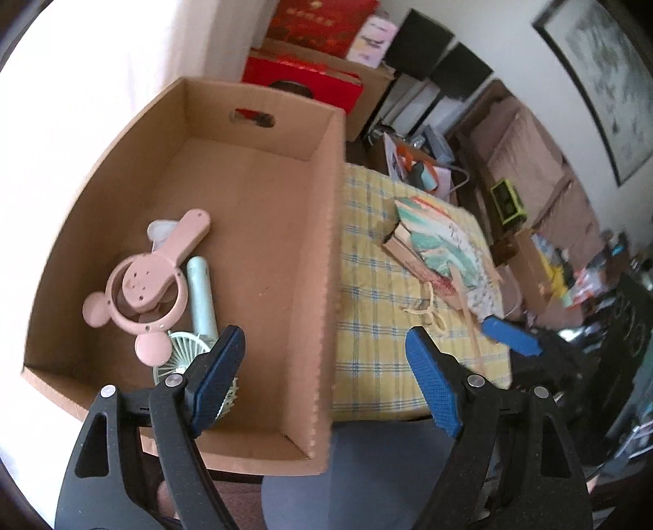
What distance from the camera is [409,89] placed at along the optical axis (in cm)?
86.0

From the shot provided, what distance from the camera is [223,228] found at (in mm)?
285

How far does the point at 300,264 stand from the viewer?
0.924ft

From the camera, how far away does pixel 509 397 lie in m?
0.061

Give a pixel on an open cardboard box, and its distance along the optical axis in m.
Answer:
(261, 228), 0.304 m

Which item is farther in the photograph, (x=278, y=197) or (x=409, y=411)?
(x=278, y=197)

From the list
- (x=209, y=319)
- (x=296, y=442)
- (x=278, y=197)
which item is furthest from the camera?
(x=278, y=197)

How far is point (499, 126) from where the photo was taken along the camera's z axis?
774 mm

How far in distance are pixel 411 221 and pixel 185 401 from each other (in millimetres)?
385

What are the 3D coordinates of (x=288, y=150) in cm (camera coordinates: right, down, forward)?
(-5.5, -17.4, 36.1)

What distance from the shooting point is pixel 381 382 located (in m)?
0.271

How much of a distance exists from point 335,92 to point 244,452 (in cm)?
66.9

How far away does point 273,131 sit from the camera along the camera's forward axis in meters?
0.330

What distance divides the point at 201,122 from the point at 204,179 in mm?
99

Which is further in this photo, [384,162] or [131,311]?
[384,162]

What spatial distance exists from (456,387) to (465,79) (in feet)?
3.451

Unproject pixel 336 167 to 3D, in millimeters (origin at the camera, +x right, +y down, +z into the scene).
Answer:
(12, -92, 232)

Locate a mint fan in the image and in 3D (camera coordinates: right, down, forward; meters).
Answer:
(196,326), at (-0.120, 0.060, 0.209)

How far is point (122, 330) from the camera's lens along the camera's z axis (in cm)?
19.1

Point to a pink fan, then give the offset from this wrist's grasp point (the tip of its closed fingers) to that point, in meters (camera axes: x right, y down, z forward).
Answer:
[150,281], offset (-0.159, -0.018, 0.061)
